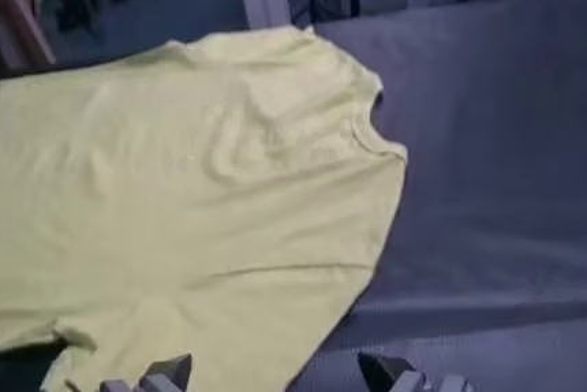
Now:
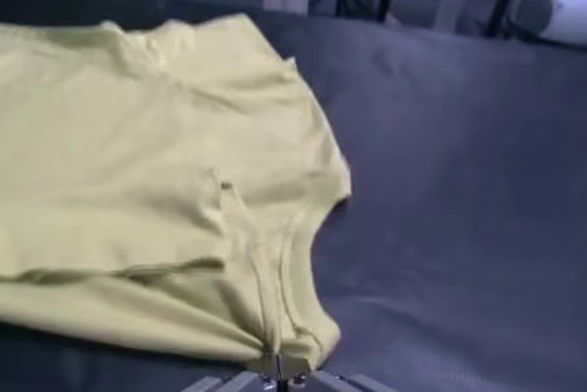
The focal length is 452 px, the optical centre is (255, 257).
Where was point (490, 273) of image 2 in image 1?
[523, 176]
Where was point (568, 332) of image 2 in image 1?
out of view
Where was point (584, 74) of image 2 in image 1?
[559, 15]
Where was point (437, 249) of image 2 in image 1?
[472, 168]
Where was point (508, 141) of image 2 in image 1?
[507, 79]
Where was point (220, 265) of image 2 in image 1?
moved
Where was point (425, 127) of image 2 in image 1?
[433, 85]
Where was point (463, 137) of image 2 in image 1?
[468, 85]
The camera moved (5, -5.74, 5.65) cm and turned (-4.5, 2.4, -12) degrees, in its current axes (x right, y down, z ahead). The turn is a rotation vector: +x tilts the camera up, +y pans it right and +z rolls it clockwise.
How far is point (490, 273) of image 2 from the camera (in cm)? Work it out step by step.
Same point in image 1: (523, 176)
Lens distortion: small
With the camera's turn undone = (523, 176) rotated by (4.5, -2.4, 12) degrees = (516, 197)
Shift in y = 197 - 273 = -76 px
Pixels from centre = 197 - 257 = -60 px
Depth = (focal length * move down - pixels from centre * move ahead) / shift = (452 * (-5.74) - (-60) * 5.65) / (-76) = (-2594.48 - (-339)) / (-76) = -2255.48 / (-76) = 29.7 cm
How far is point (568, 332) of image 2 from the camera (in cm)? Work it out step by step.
Same point in image 1: out of view, so can't triangulate
Estimated depth ≈ 26.4 cm
